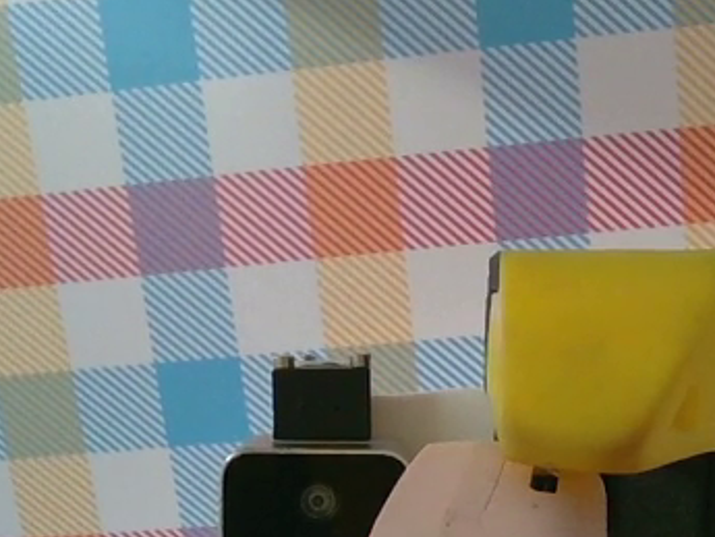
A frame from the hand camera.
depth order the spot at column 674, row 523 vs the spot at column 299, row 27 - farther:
spot at column 299, row 27
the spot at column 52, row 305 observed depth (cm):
86.8
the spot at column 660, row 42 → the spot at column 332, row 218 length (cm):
34.0
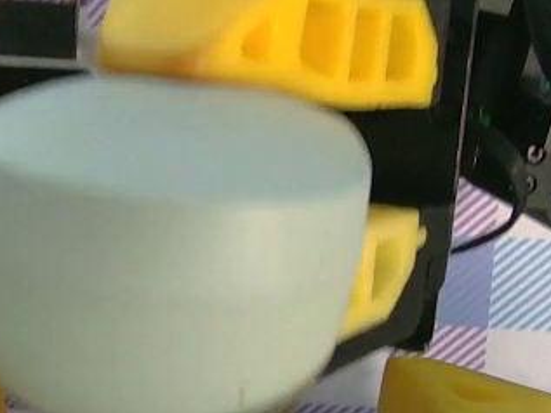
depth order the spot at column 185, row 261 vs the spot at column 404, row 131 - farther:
spot at column 404, row 131
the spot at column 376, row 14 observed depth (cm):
10.5
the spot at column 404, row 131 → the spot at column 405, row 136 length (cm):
0.1
